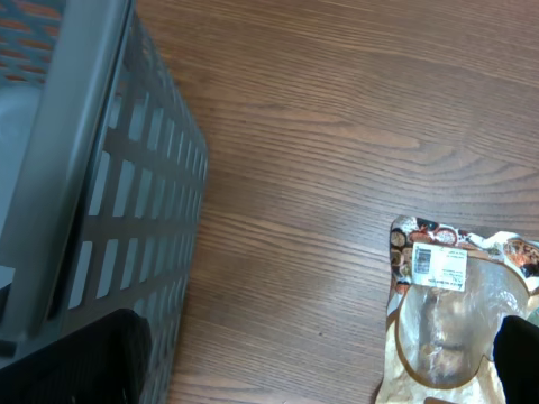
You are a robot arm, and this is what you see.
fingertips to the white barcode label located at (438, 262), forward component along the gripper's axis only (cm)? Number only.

21.1

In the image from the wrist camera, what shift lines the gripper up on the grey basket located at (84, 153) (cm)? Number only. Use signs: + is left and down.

(+6.4, -4.0)

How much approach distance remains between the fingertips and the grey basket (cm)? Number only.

2.5

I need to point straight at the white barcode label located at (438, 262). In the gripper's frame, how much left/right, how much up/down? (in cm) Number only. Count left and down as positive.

(-11.2, +12.7)

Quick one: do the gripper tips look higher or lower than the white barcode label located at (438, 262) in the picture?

lower

